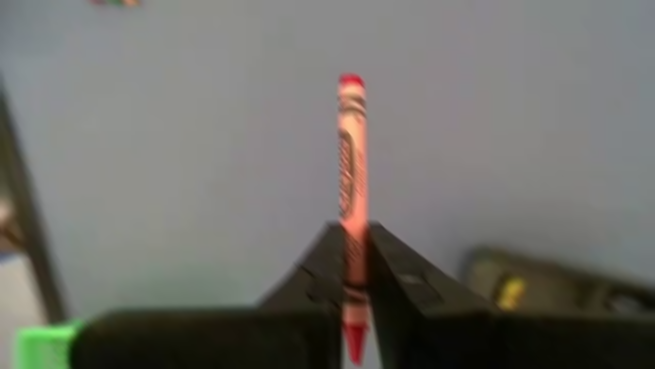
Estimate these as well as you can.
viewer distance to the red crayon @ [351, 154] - 0.11 m
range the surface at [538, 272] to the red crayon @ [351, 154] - 0.17 m
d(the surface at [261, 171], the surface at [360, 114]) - 0.14 m
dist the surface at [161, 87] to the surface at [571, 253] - 0.30 m
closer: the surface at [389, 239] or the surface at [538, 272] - the surface at [389, 239]
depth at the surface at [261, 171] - 0.23 m
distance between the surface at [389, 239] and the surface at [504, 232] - 0.16 m
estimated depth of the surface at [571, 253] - 0.21 m
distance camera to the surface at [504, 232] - 0.21 m
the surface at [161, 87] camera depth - 0.24 m
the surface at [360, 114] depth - 0.11 m
